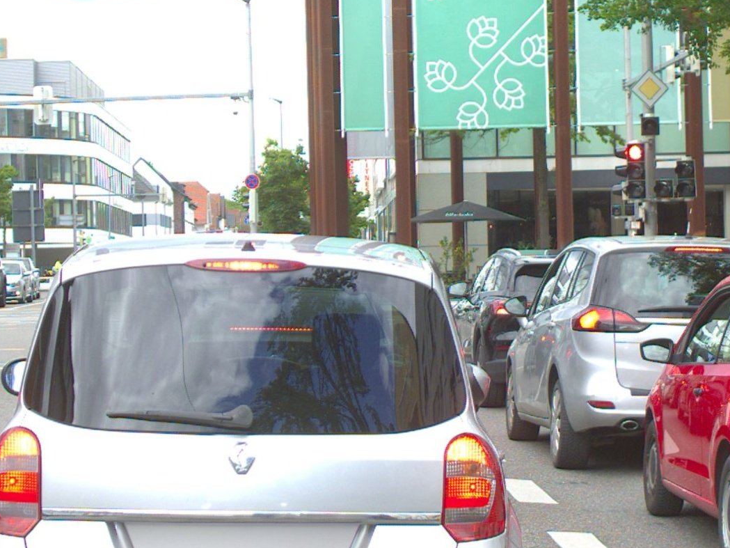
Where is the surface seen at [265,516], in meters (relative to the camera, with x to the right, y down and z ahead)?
(-0.29, 0.69, 6.87)

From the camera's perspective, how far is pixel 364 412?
22.6 ft

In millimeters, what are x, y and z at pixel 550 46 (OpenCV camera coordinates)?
(5053, -6140, 65028)

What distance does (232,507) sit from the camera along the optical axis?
21.9 feet

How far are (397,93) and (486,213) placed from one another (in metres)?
10.9

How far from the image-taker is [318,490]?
6.71 meters

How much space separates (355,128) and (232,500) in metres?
58.3

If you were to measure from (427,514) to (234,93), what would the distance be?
58.9m

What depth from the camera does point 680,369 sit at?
13287 mm

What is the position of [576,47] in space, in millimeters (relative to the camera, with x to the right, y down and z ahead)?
(5775, -6149, 65237)

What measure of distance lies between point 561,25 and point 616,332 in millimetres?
49329

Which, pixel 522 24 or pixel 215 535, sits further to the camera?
pixel 522 24

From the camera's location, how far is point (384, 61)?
213 ft

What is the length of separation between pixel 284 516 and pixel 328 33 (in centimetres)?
7244

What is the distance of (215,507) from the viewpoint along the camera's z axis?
6.68 meters

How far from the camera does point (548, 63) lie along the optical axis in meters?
65.0

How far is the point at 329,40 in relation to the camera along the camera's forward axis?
78.7m

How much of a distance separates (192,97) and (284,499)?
58785 mm

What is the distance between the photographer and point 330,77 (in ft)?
258
